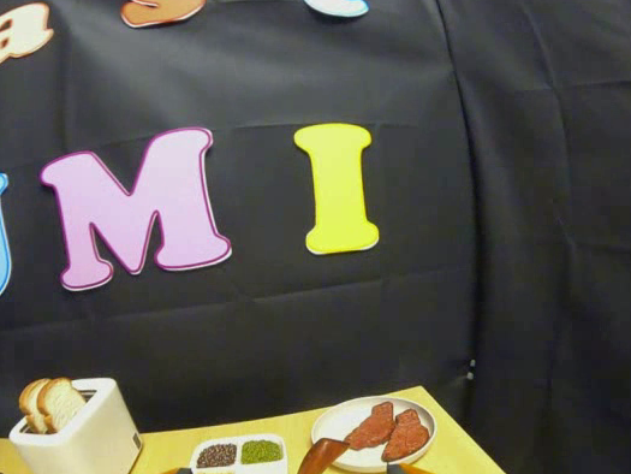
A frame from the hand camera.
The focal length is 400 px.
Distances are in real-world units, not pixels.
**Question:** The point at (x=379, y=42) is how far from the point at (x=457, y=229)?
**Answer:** 56.3 cm.

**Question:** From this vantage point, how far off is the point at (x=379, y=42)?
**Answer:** 84.6 cm.

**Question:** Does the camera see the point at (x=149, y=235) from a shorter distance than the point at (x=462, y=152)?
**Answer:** Yes.

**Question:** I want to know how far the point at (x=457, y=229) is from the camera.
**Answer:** 91.6 cm.

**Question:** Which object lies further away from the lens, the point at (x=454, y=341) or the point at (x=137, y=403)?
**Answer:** The point at (x=454, y=341).

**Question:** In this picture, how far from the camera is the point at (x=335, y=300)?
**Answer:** 81.9 cm.

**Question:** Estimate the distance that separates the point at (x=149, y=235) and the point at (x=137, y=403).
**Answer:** 40.6 cm.

